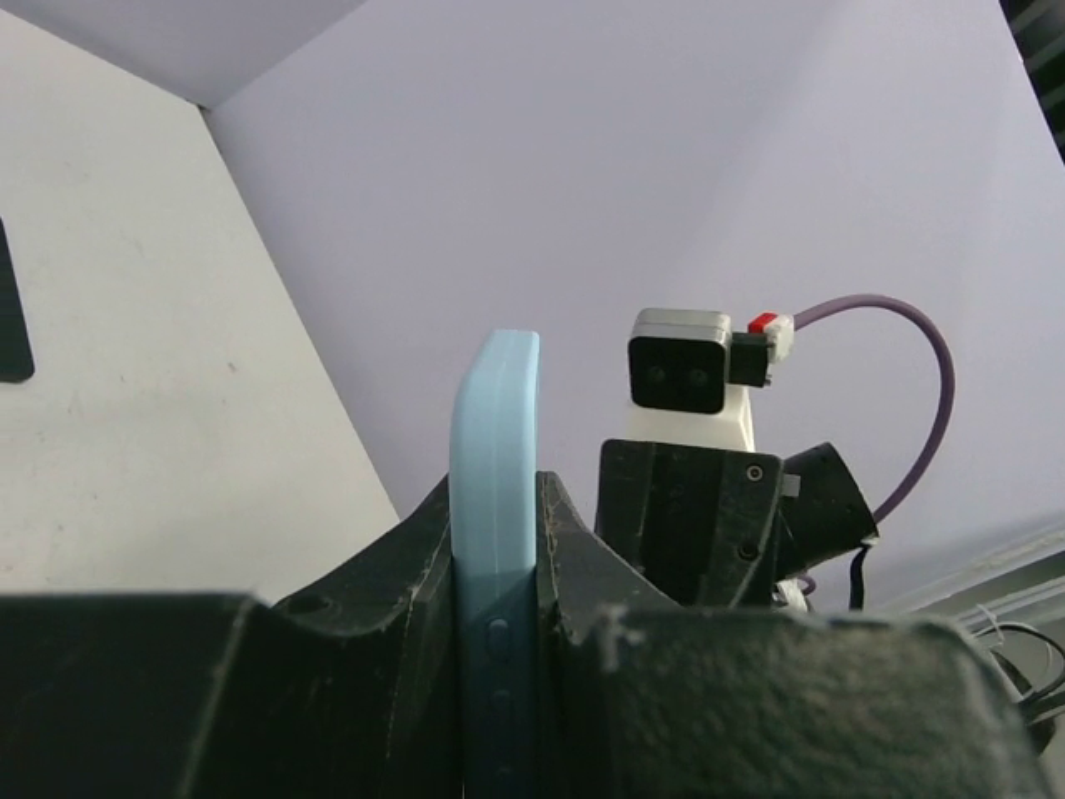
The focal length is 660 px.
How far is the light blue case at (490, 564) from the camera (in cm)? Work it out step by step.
Physical size: about 1.1 cm
Opposite edges: (454, 564), (534, 565)
Size in pixels = sqrt((534 - 454)^2 + (565 - 564)^2) = 80 px
Depth = focal length * physical size / size in pixels = 660 * 1.1 / 80 = 9.1 cm
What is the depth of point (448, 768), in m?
0.09
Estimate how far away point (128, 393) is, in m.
0.54
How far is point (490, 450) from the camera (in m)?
0.09
